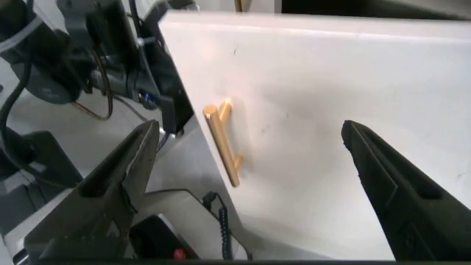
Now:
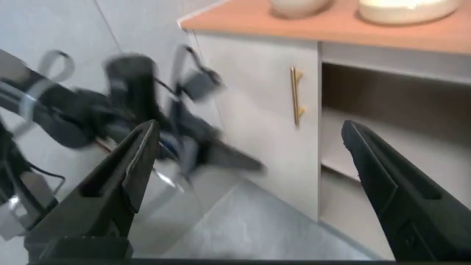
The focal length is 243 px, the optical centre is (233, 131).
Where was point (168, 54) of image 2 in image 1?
out of view
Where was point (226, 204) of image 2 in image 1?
[184, 146]
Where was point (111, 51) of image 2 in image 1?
out of view
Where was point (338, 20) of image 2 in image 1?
out of view
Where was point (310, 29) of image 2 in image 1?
out of view
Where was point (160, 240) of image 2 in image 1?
hidden
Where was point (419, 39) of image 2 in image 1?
out of view
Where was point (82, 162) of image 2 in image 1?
out of view
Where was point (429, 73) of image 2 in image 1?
out of view
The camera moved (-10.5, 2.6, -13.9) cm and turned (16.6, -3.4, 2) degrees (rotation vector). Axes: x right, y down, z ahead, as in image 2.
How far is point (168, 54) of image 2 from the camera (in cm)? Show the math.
Match in image 1: out of view, so can't triangulate
Depth: about 71.7 cm
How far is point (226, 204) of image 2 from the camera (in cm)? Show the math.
Match in image 1: (184, 146)
Lens distortion: small
Without the rotation = (184, 146) rotated by (-16.6, 3.4, -2) degrees = (198, 221)
Parallax in x = 198 - 226 = -28 px
Pixels from centre = 198 - 233 = -35 px
Depth = (focal length * move right - pixels from centre * move ahead) / parallax = (243 * (-10.5) - (-35) * (-13.9)) / (-28) = (-2551.5 - 486.5) / (-28) = -3038 / (-28) = 108.5 cm
